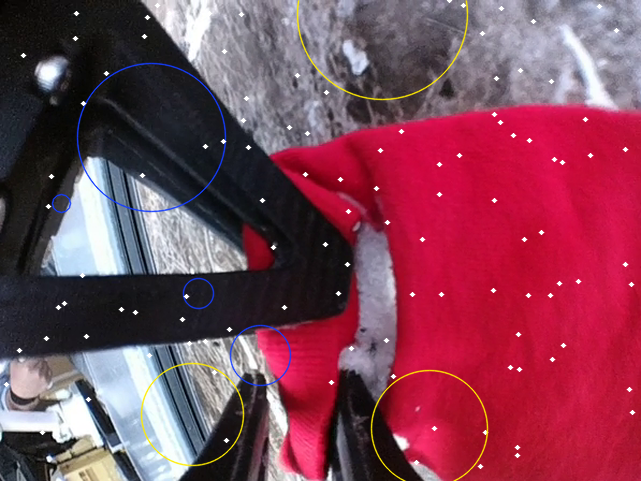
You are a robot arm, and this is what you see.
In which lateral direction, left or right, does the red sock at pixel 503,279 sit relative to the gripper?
Right
